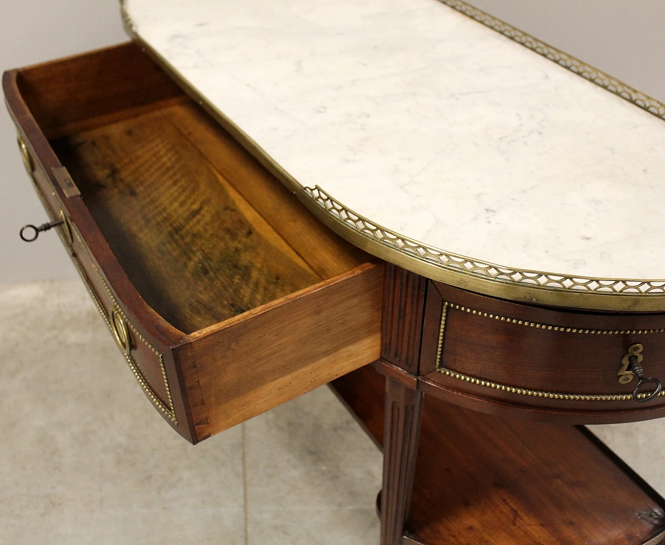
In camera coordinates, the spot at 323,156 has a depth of 1.65 m.
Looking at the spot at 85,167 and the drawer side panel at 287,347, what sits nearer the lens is the drawer side panel at 287,347.
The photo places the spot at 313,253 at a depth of 1.73 m.
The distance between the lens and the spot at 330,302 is 1.53 m.
